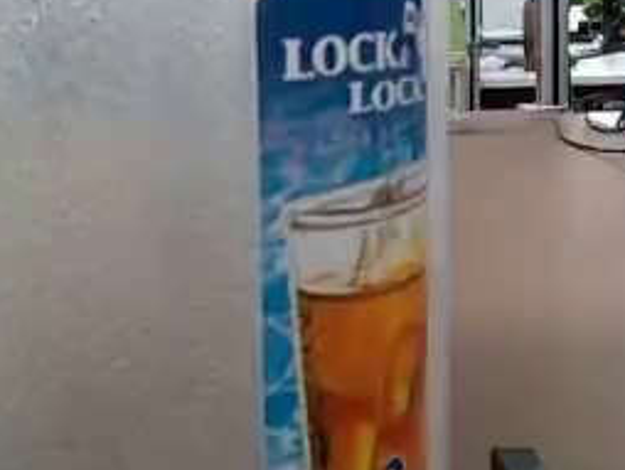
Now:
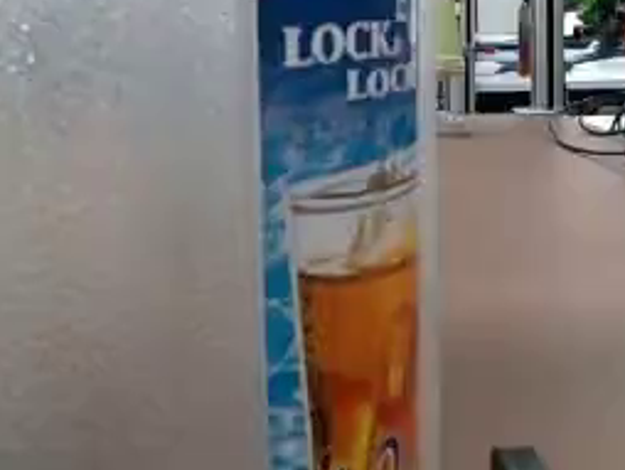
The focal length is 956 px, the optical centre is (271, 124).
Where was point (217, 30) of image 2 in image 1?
[216, 43]
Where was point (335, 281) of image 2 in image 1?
[337, 299]
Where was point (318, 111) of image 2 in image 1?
[320, 125]
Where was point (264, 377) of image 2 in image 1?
[261, 397]
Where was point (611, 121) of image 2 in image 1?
[617, 118]
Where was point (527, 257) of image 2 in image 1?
[532, 256]
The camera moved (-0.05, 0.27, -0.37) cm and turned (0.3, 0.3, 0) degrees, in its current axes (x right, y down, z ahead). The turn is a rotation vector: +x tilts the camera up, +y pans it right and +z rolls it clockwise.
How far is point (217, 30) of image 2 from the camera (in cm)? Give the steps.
In image 1: (216, 43)
Lens distortion: small
Without the rotation = (216, 43) rotated by (-0.3, -0.3, 0) degrees = (211, 48)
Shift in y = 48 - 30 = 18 px
Pixels from centre = 48 - 124 = -76 px
Depth = (focal length * move down - pixels from centre * move ahead) / shift = (956 * 0.27 - (-76) * (-0.37)) / 18 = (258.12 - 28.12) / 18 = 230 / 18 = 12.8 cm
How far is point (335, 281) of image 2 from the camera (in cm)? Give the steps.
In image 1: (337, 299)
Lens distortion: small
Without the rotation = (337, 299) rotated by (-0.3, -0.3, 0) degrees = (332, 304)
Shift in y = 304 - 281 = 23 px
Pixels from centre = 304 - 124 = 180 px
Depth = (focal length * move down - pixels from centre * move ahead) / shift = (956 * 0.27 - 180 * (-0.37)) / 23 = (258.12 - (-66.6)) / 23 = 324.72 / 23 = 14.1 cm
